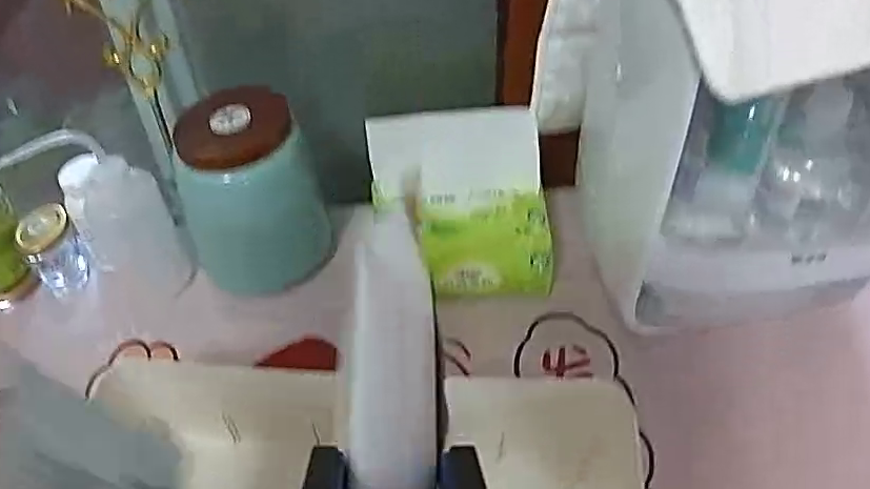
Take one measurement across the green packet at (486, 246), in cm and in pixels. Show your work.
Physical size ≈ 6.9 cm
Endpoints: (485, 199), (488, 294)
Size in pixels = √((488 - 485)² + (294 - 199)²) = 95 px
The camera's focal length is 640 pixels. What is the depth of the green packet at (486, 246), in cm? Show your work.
Depth = focal length · physical size / size in pixels = 640 · 6.9 / 95 = 46.5 cm
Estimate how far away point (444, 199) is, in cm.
45.8
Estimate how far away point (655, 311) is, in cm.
42.7
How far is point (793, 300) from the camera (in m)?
0.435
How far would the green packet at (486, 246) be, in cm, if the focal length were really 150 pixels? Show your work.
Depth = focal length · physical size / size in pixels = 150 · 6.9 / 95 = 10.9 cm
